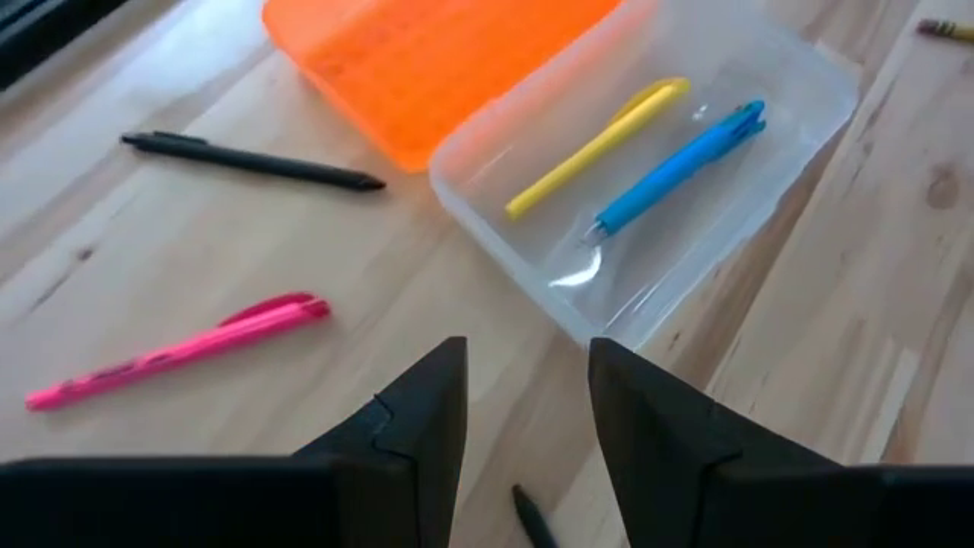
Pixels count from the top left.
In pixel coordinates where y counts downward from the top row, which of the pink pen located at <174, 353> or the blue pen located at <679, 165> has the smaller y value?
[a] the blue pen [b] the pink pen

[a]

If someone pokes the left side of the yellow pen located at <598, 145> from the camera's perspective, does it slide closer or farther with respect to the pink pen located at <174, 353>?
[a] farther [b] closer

[a]

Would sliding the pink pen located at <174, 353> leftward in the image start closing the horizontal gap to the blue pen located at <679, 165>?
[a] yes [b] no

[b]

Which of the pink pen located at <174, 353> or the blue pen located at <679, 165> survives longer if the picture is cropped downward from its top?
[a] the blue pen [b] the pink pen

[b]

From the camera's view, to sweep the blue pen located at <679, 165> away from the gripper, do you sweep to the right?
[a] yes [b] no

[a]

